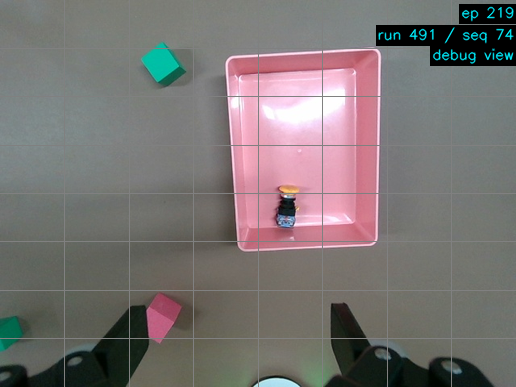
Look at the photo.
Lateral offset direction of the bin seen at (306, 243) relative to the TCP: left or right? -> That's right.
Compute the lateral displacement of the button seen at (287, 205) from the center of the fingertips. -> 6.8 cm right, more or less.
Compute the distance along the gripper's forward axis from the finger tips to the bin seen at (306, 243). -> Around 38.0 cm to go.
